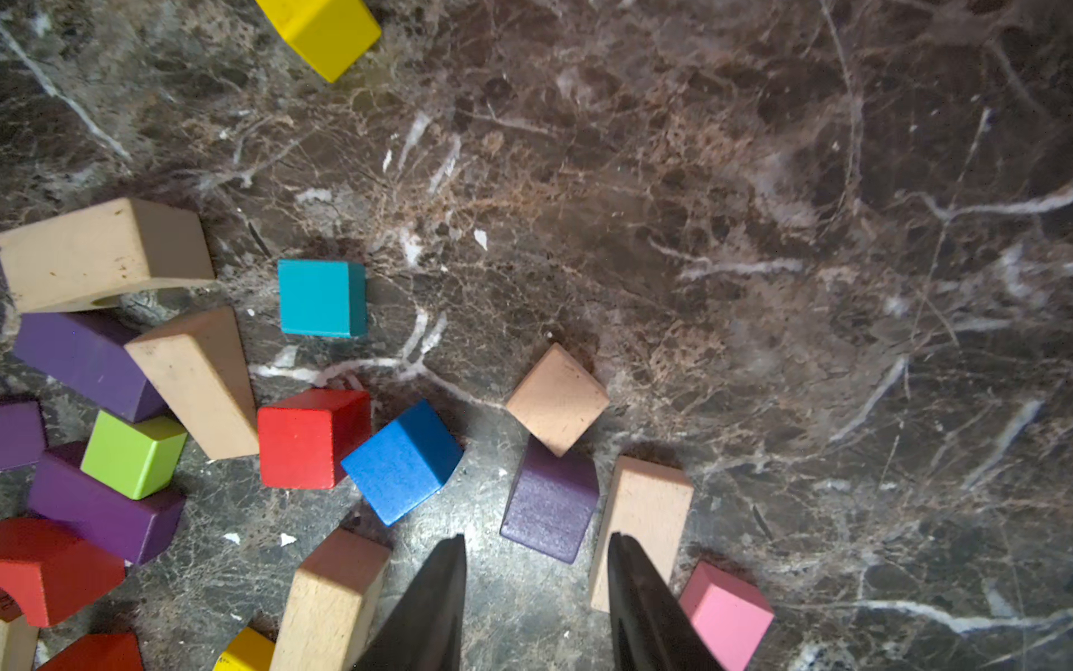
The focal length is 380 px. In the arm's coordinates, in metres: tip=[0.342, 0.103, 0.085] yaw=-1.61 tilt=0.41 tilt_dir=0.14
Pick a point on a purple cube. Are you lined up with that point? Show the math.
Purple cube: at (549, 502)
Where the gripper would land: (543, 485)
Offset right in the picture ~ 0.002 m
Offset up in the picture ~ -0.006 m
Picture right, in the arm's axes = (cos(yaw), sin(yaw)) = (cos(-1.61), sin(-1.61)) = (-0.039, -0.999)
Picture up, in the arm's axes = (-sin(yaw), cos(yaw)) = (0.999, -0.039)
Move = offset right * picture right + offset up * picture up = 0.002 * (-0.039, -0.999) + (-0.006) * (0.999, -0.039) = (-0.006, -0.002) m
New position = tip + move = (0.342, 0.103) + (-0.006, -0.002) = (0.336, 0.101) m
Distance to move = sqrt((-0.006)**2 + (-0.002)**2) = 0.006 m
Lined up (within 0.02 m)? 0.006 < 0.02, so yes
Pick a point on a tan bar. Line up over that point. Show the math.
Tan bar: at (642, 523)
Where the gripper would land: (543, 485)
Offset right in the picture ~ 0.039 m
Offset up in the picture ~ -0.019 m
Picture right, in the arm's axes = (cos(yaw), sin(yaw)) = (cos(-1.61), sin(-1.61)) = (-0.039, -0.999)
Picture up, in the arm's axes = (-sin(yaw), cos(yaw)) = (0.999, -0.039)
Move = offset right * picture right + offset up * picture up = 0.039 * (-0.039, -0.999) + (-0.019) * (0.999, -0.039) = (-0.021, -0.038) m
New position = tip + move = (0.342, 0.103) + (-0.021, -0.038) = (0.321, 0.065) m
Distance to move = sqrt((-0.021)**2 + (-0.038)**2) = 0.043 m
Lined up already (within 0.02 m)? 0.043 >= 0.02, so no
